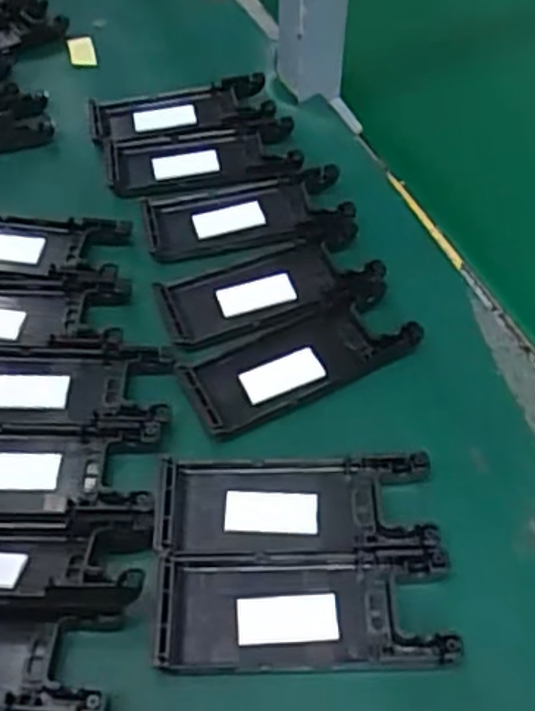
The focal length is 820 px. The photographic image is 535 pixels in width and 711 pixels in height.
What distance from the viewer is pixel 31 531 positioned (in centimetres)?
31.8

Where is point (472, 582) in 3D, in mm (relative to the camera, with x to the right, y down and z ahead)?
(75, 82, 310)

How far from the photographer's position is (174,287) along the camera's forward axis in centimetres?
38.8

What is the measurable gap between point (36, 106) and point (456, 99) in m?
0.35

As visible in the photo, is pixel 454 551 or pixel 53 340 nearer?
pixel 454 551

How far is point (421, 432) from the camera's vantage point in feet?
1.13

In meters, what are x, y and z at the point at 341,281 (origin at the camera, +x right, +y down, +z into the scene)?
(0.035, -0.035, 0.385)

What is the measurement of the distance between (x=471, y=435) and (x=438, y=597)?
7.0 centimetres

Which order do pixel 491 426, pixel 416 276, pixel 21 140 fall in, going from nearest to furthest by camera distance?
pixel 491 426
pixel 416 276
pixel 21 140

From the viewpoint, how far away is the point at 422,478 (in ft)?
1.09

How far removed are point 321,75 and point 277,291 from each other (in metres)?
0.17

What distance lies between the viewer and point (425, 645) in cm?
29.4

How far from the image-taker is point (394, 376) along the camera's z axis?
0.36 metres

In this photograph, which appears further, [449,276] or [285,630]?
[449,276]

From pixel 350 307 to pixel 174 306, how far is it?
0.267ft

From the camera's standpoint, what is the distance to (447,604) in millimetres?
306

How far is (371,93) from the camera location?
0.64 meters

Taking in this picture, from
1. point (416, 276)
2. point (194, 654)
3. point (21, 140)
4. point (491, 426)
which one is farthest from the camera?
point (21, 140)

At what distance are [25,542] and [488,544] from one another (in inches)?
6.81

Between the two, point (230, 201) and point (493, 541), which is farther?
point (230, 201)

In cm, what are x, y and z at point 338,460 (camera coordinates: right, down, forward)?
(2.9, 4.1, 33.5)

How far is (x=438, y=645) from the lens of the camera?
290 mm

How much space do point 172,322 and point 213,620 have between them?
13.3cm
